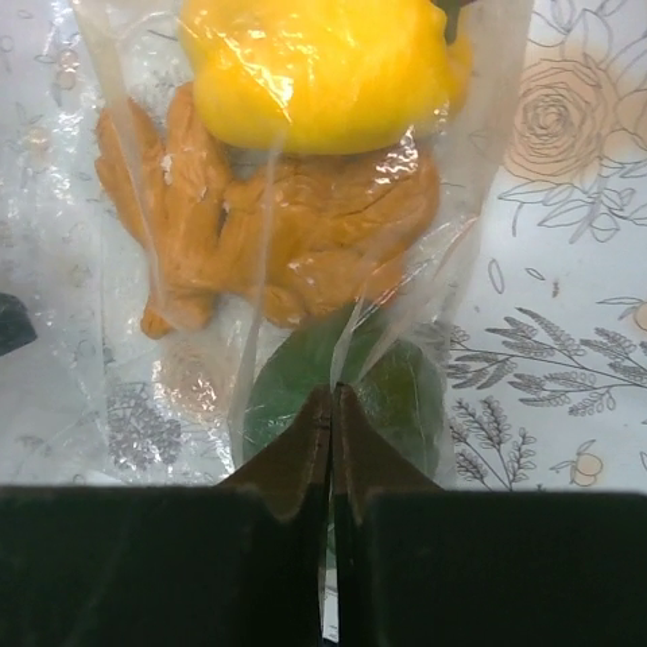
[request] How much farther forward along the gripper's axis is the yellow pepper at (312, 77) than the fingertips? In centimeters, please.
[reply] 6.0 cm.
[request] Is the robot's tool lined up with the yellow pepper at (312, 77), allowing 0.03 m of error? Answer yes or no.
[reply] No.
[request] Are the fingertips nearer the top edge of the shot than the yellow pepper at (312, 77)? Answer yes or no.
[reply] No.
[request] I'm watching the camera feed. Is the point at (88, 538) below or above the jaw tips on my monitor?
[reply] Below.
